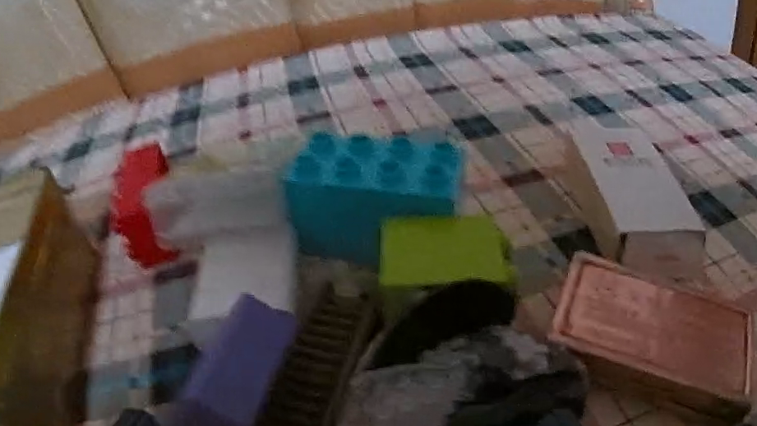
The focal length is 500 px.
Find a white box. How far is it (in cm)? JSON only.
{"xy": [639, 215], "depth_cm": 16.2}
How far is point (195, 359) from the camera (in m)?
0.177
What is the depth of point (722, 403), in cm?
11.8
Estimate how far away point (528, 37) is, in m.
0.361
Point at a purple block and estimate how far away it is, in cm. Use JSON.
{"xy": [219, 404], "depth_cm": 12.1}
